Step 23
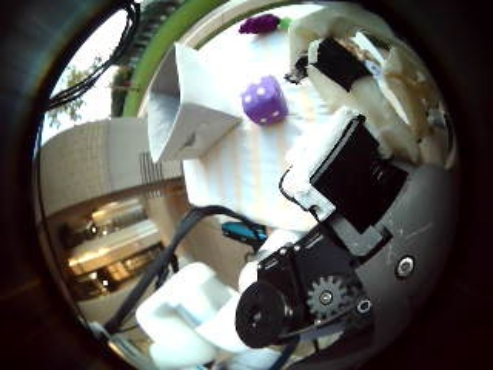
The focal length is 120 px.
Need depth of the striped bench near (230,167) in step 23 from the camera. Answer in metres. ~0.323 m
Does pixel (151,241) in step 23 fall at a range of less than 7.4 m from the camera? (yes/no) yes
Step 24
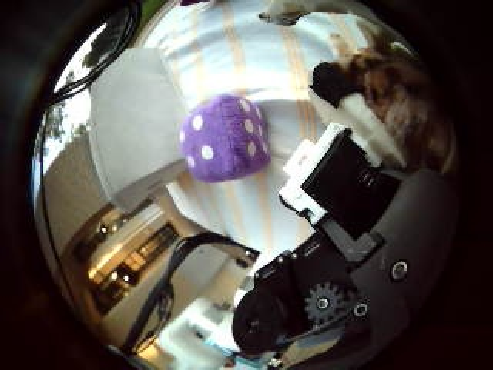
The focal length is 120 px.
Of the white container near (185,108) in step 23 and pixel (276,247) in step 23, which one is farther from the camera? pixel (276,247) in step 23
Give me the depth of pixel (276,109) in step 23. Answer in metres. ~0.181 m
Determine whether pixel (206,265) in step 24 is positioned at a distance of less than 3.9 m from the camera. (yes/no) yes
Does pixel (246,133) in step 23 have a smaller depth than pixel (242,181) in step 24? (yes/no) no
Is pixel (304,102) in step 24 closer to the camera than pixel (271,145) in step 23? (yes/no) yes
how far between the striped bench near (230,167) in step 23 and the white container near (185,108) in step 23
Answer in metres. ~0.191 m
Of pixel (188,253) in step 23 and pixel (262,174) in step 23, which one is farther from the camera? pixel (188,253) in step 23
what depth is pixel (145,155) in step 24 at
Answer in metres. ~0.115 m
